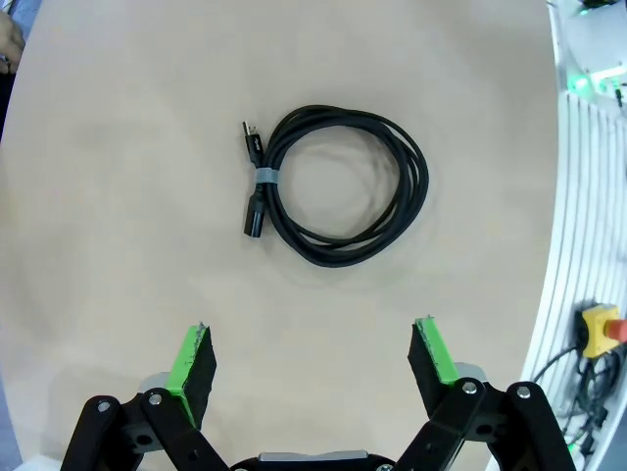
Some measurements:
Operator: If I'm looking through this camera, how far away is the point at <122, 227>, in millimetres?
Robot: I'd estimate 284 mm.
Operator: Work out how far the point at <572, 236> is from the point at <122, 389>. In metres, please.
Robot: That's roughly 0.669 m.
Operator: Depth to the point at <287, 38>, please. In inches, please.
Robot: It's about 11.1 in away.
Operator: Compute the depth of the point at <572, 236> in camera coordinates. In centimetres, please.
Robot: Roughly 48.4 cm from the viewpoint.
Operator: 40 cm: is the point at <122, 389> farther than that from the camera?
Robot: No.
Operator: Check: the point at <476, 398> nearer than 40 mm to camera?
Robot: No.
